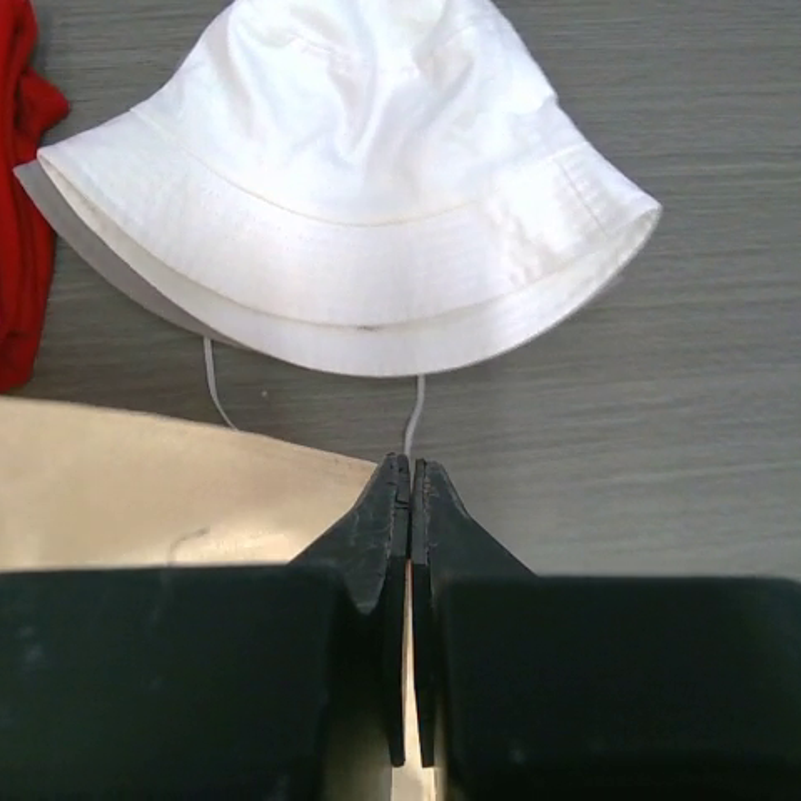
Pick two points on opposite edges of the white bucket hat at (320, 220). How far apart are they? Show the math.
Actual size ~ 22.2 cm
Edge pixels: (192, 329), (525, 46)
Size in the image = sqrt((525 - 192)**2 + (329 - 46)**2) = 437 px
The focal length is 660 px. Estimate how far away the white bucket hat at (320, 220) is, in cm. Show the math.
Distance from the camera = focal length * actual size / size in the image = 660 * 22.2 / 437 = 33.5 cm
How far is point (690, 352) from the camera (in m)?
0.372
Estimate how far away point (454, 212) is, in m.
0.330
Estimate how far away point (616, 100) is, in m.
0.382
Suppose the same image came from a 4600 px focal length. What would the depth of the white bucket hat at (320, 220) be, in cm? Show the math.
Distance from the camera = focal length * actual size / size in the image = 4600 * 22.2 / 437 = 233.7 cm
